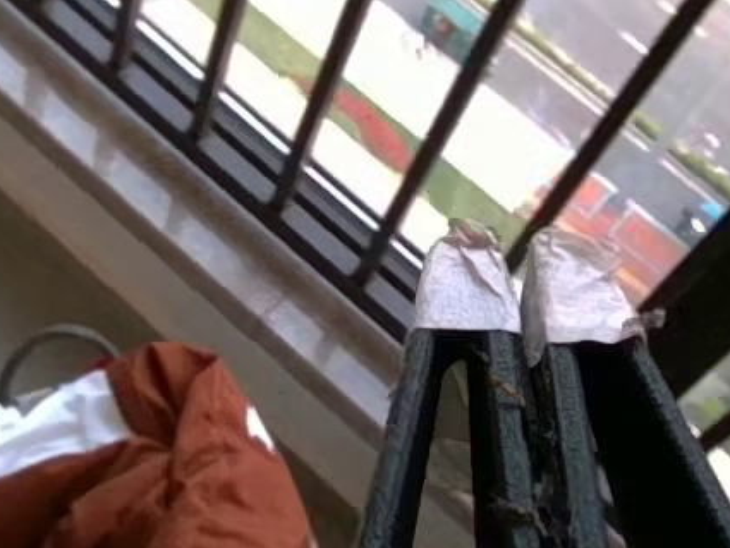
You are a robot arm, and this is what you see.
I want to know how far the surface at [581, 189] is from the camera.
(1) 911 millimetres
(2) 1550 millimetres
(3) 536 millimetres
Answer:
1
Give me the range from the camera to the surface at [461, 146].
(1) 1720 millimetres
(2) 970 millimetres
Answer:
2
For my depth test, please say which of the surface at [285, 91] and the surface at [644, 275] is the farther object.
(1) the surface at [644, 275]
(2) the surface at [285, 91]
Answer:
2
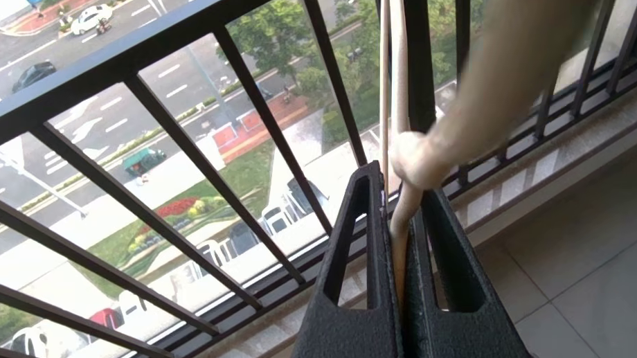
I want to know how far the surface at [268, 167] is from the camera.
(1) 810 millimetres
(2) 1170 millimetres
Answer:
1
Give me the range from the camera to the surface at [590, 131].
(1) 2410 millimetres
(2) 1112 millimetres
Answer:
2
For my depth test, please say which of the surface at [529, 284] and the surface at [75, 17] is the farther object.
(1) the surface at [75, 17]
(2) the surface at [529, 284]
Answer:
2
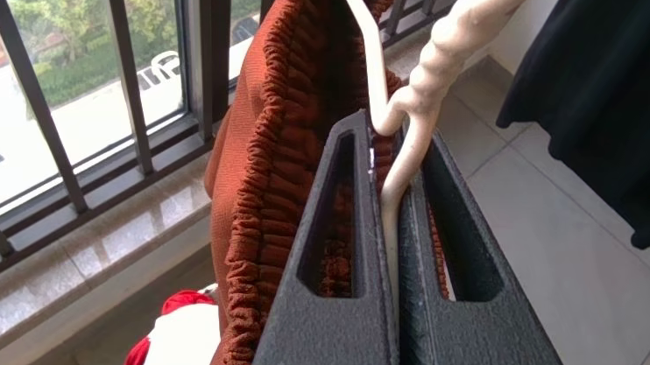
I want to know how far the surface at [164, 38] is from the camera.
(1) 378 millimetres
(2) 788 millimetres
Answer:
2
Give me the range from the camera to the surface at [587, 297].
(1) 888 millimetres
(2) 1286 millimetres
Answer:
2
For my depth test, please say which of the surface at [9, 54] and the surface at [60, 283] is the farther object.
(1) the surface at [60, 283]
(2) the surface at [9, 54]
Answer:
1
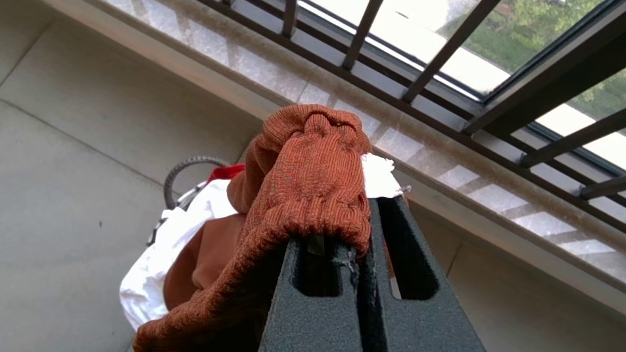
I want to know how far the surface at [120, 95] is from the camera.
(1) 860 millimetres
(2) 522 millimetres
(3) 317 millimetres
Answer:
1
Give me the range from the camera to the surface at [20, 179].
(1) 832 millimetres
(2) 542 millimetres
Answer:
1
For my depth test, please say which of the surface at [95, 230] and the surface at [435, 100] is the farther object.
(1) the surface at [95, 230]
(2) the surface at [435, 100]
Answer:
1
